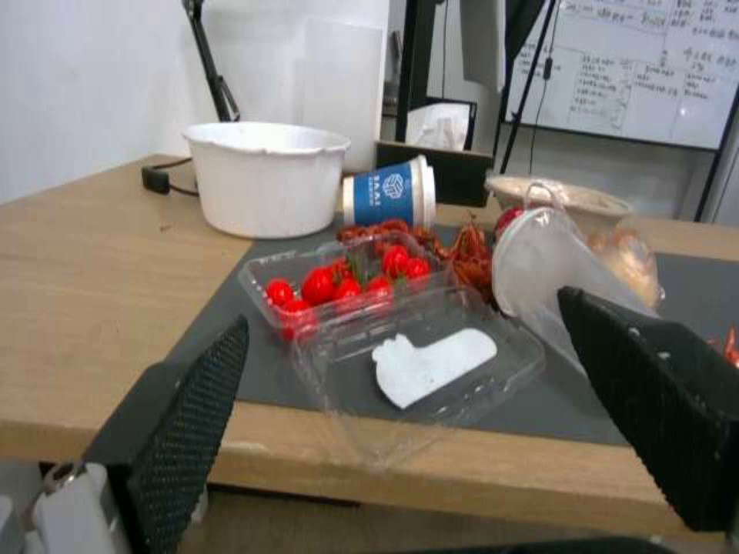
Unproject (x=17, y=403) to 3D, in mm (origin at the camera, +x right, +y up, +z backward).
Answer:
(-211, -52, -219)

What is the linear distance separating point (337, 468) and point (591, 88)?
2.827m

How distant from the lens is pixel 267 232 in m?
0.468

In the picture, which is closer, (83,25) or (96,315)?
(96,315)

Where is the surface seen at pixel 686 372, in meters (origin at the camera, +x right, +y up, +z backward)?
(0.064, -0.013, -0.075)

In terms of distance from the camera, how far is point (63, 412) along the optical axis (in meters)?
0.219

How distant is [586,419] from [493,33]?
3.787 feet

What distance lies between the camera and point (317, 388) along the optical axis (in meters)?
0.231

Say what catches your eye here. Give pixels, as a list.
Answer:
- clear lid [419, 370]

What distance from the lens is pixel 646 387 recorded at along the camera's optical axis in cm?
8.1

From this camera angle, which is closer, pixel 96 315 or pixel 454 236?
pixel 96 315

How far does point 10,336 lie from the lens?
26.9 cm

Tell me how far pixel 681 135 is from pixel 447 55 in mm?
1637

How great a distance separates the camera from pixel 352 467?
0.703 feet

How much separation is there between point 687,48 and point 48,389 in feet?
10.756

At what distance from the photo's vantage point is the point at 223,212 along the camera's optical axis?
18.15 inches

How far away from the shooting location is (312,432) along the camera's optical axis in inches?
9.08

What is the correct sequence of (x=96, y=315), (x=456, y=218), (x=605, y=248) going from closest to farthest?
1. (x=96, y=315)
2. (x=605, y=248)
3. (x=456, y=218)
